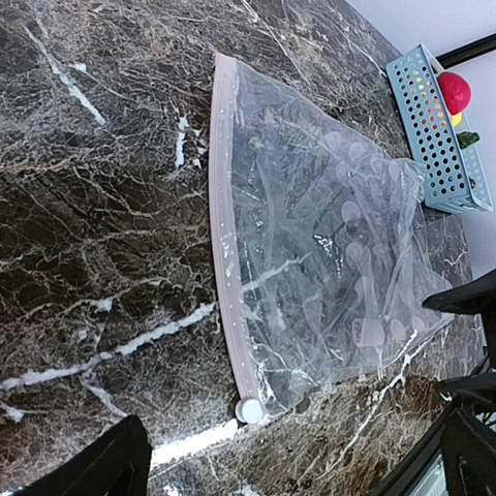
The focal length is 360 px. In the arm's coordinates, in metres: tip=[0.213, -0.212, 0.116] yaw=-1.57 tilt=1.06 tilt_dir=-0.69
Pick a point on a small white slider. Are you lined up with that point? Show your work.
Small white slider: pixel (247, 410)
Going straight down, the gripper lands at: (139, 400)
Gap right in the picture ~ 0.066 m
Gap up in the picture ~ -0.007 m
Picture right, in the arm's axes = (cos(yaw), sin(yaw)) = (cos(-1.57), sin(-1.57)) = (0.001, -1.000)
Picture up, in the arm's axes = (-sin(yaw), cos(yaw)) = (1.000, 0.001)
Move = gap right * picture right + gap up * picture up = 0.066 * (0.001, -1.000) + (-0.007) * (1.000, 0.001) = (-0.007, -0.066) m
Target = tip + move = (0.213, -0.212) + (-0.007, -0.066) = (0.206, -0.278) m
Distance to move = sqrt((-0.007)**2 + (-0.066)**2) = 0.066 m
Lined up (within 0.02 m)? 0.066 >= 0.02, so no
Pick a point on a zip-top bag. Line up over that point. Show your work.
Zip-top bag: pixel (330, 238)
Going straight down, the gripper lands at: (139, 400)
Gap right in the picture ~ 0.165 m
Gap up in the picture ~ 0.131 m
Picture right, in the arm's axes = (cos(yaw), sin(yaw)) = (cos(-1.57), sin(-1.57)) = (0.001, -1.000)
Picture up, in the arm's axes = (-sin(yaw), cos(yaw)) = (1.000, 0.001)
Move = gap right * picture right + gap up * picture up = 0.165 * (0.001, -1.000) + 0.131 * (1.000, 0.001) = (0.131, -0.165) m
Target = tip + move = (0.213, -0.212) + (0.131, -0.165) = (0.344, -0.377) m
Distance to move = sqrt(0.131**2 + (-0.165)**2) = 0.211 m
Lined up to begin with (within 0.02 m)? 0.211 >= 0.02, so no
